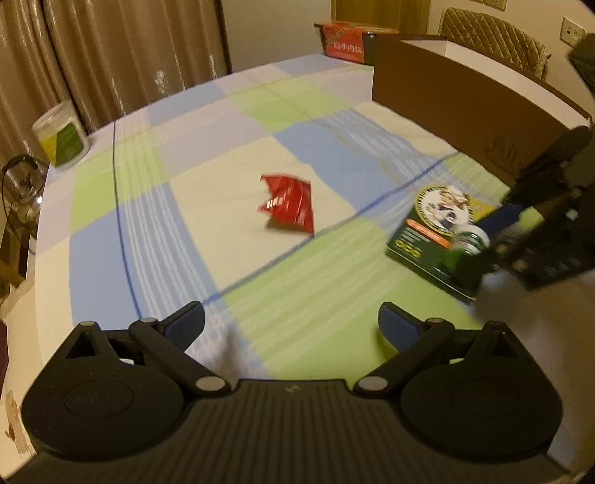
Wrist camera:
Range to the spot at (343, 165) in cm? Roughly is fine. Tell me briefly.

About 30 cm from the camera.

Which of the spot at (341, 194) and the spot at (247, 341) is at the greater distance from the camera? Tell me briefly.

the spot at (341, 194)

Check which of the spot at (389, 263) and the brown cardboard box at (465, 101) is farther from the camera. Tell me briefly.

Looks like the brown cardboard box at (465, 101).

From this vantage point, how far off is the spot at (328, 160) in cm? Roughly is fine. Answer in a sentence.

It's 31 cm away.

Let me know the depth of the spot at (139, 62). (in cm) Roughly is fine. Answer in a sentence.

The depth is 99 cm.

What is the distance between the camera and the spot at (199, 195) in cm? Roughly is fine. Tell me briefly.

Roughly 28 cm from the viewpoint.

